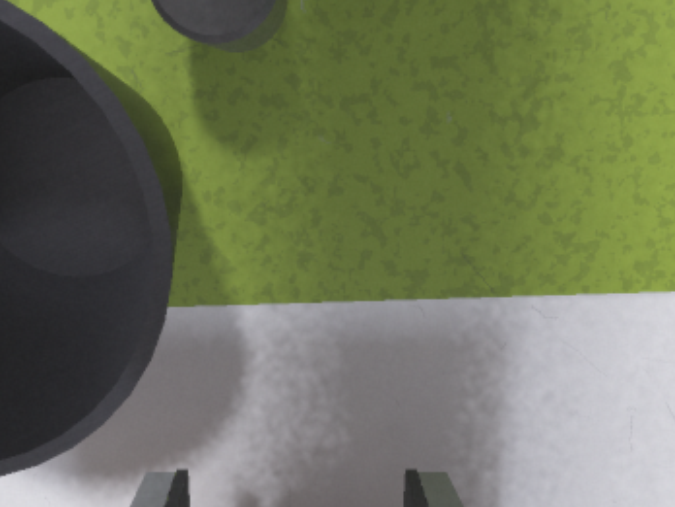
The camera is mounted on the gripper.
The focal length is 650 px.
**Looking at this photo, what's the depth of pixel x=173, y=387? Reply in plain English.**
About 19.3 cm.

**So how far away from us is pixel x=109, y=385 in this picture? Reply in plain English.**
The depth is 11.0 cm.

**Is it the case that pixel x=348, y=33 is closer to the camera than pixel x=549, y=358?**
Yes.

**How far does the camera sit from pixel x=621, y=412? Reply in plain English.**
20.1 cm from the camera.

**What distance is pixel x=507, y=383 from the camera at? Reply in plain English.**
19.7 cm from the camera.

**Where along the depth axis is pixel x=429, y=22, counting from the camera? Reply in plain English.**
Estimated at 16.8 cm.

